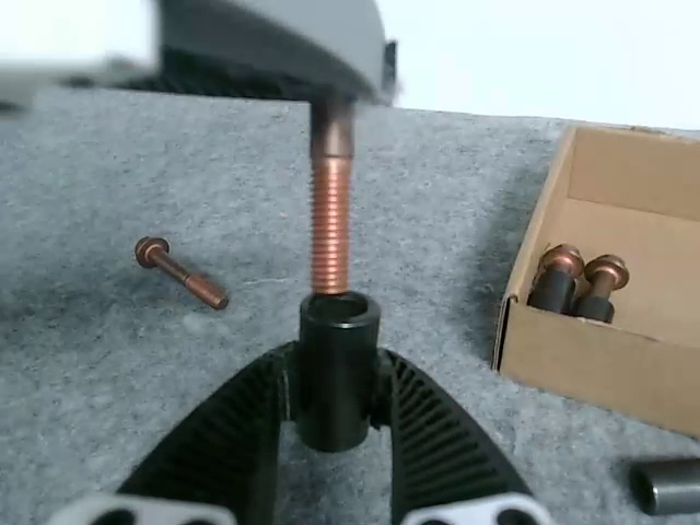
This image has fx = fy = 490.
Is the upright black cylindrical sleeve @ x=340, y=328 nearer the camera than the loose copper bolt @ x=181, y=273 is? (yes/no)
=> yes
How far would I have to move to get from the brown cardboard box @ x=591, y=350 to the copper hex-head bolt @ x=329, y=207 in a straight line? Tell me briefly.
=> That's roughly 12.6cm.
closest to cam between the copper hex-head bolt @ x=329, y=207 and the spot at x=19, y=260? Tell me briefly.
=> The copper hex-head bolt @ x=329, y=207 is nearer.
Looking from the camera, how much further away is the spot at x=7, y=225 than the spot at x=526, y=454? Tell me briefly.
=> Roughly 14.7cm farther from the camera.
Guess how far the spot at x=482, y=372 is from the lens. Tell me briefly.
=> Somewhere near 21.9cm.
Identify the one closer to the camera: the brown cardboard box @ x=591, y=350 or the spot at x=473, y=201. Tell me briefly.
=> Going with the brown cardboard box @ x=591, y=350.
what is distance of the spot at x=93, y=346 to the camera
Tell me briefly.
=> Somewhere near 24.4cm.
